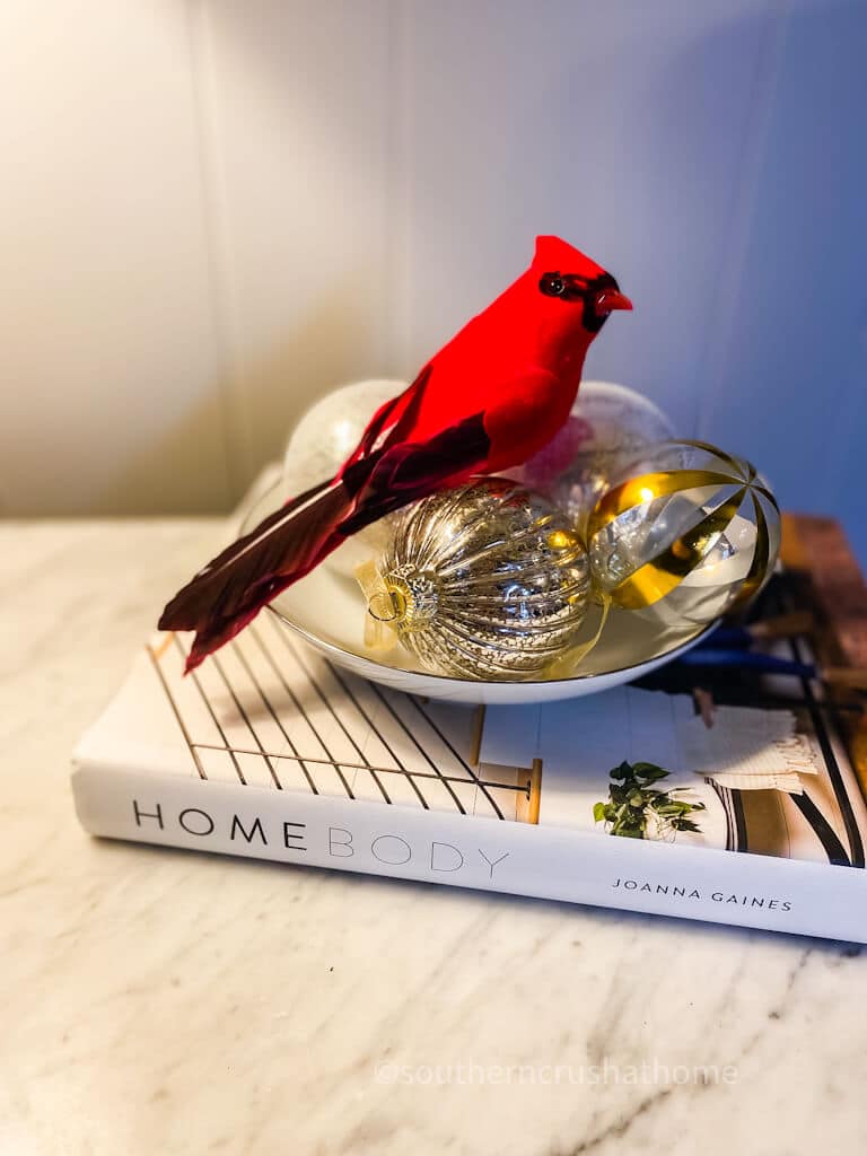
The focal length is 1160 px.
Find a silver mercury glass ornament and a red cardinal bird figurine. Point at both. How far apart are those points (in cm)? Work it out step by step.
Silver mercury glass ornament: pixel (479, 581), depth ≈ 42.2 cm
Red cardinal bird figurine: pixel (423, 438), depth ≈ 44.3 cm
Difference across the image ≈ 5.8 cm
Depth difference = 44.3 − 42.2 = 2.1 cm
Total distance = √(difference across the image² + depth difference²) = √(5.8² + 2.1²) = 6.2 cm
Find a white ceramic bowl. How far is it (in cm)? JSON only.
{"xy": [343, 639], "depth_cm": 47.0}
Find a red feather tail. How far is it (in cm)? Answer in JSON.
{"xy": [256, 568], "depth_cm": 43.0}
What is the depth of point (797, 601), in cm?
56.9
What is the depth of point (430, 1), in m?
0.55
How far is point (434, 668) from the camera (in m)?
0.44
